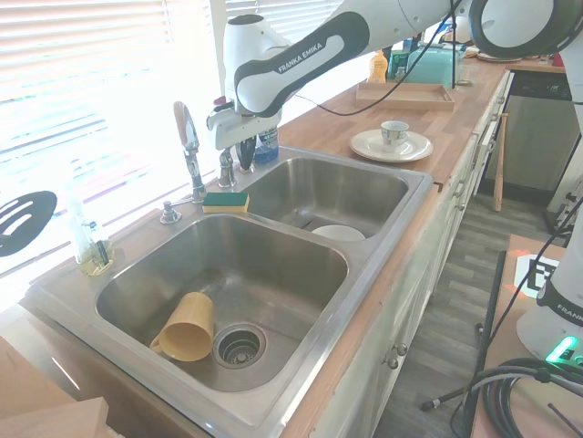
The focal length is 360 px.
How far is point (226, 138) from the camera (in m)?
0.785
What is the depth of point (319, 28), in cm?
54.3
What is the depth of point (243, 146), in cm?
85.0
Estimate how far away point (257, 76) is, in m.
0.599
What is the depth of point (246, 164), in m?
0.895
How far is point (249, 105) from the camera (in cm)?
63.4
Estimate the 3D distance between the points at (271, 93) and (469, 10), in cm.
31.2
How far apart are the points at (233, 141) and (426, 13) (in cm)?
45.7
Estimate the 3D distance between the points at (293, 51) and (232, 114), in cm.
24.2
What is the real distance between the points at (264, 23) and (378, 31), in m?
0.239
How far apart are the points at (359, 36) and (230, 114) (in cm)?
33.2
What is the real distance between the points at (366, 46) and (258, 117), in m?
0.343
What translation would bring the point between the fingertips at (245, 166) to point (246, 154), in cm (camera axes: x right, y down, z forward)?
0.7, -2.3, -4.0
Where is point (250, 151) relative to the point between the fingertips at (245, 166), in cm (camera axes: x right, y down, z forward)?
1.6, -3.2, -3.8
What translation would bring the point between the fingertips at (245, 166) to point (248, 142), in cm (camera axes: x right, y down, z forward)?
1.4, -4.8, -6.0
